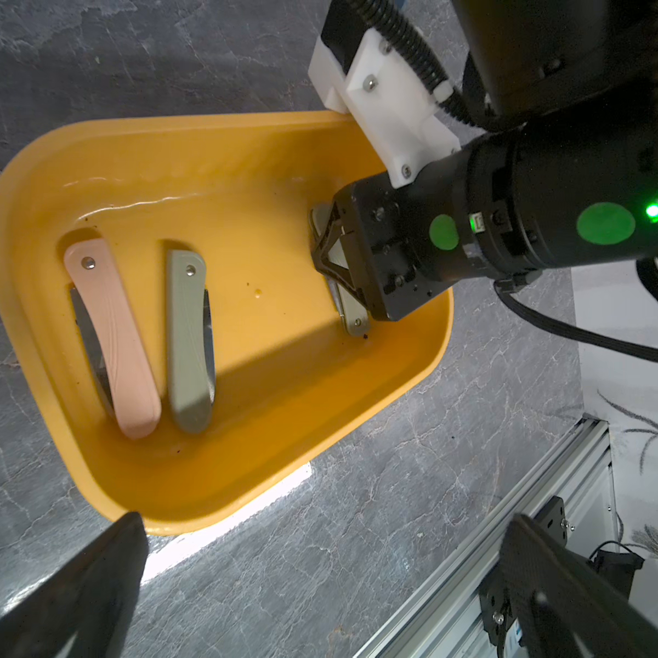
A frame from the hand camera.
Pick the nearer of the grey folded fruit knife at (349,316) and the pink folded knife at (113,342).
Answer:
The pink folded knife, I think.
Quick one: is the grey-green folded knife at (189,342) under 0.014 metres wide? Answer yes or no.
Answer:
No
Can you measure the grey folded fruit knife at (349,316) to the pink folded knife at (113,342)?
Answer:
Best guess: 0.164 metres.
